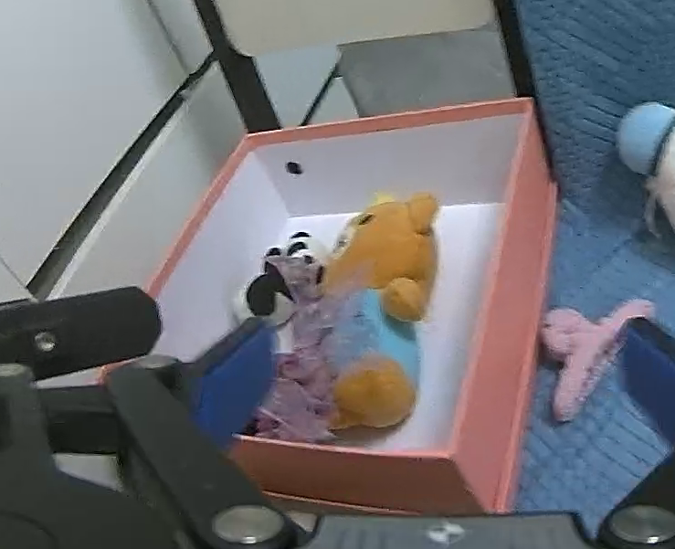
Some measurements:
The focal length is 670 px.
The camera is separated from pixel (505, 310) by 420 millimetres.
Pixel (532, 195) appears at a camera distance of 509 millimetres.
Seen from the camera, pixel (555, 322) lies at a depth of 468 millimetres.
